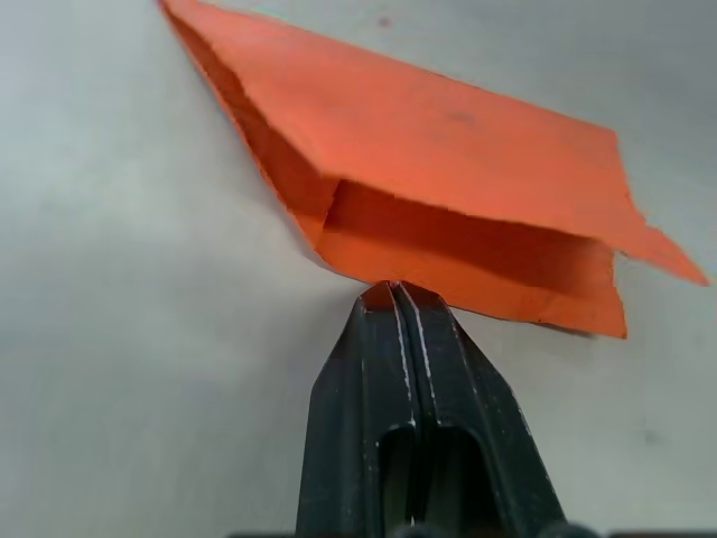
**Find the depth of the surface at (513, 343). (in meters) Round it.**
0.10 meters

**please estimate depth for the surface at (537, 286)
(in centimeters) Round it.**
11 centimeters

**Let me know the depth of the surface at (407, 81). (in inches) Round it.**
5 inches

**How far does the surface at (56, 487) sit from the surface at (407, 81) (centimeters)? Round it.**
13 centimeters

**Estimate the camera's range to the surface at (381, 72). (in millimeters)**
134 millimeters

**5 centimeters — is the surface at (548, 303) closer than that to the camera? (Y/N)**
N

